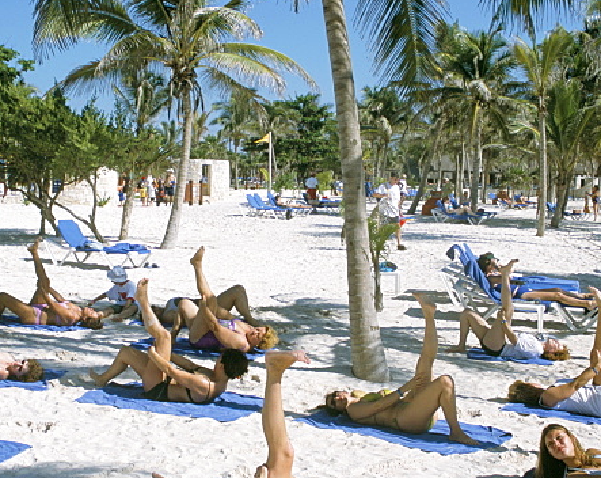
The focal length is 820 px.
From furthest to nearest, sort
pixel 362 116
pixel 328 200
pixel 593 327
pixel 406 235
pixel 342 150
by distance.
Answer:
pixel 362 116
pixel 328 200
pixel 406 235
pixel 593 327
pixel 342 150

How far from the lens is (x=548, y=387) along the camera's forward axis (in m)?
7.34

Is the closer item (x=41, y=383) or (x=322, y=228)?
(x=41, y=383)

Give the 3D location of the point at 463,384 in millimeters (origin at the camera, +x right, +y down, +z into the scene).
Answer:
(1562, 1414, 7952)

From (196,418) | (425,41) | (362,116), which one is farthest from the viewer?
(362,116)

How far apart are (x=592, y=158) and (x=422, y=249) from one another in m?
22.6

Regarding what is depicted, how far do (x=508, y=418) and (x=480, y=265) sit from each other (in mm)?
4442

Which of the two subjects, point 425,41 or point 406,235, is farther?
point 406,235

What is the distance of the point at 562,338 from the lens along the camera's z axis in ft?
34.2

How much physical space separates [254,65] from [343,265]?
5.84 meters

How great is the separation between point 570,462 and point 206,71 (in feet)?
54.1

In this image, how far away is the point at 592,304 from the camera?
10.2 m

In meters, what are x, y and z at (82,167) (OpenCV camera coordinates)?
(-4.24, -1.37, 15.80)

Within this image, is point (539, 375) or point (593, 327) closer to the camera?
point (539, 375)

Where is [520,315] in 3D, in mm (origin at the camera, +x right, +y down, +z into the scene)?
(2967, 1053, 11275)

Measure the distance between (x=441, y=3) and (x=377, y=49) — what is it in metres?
0.80

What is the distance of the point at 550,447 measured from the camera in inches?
192

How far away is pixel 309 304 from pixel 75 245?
5598 millimetres

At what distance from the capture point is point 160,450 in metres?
5.51

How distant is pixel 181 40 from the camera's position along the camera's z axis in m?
18.1

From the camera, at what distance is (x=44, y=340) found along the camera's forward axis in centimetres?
874

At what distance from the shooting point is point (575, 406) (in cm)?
682

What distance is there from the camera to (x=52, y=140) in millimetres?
15485
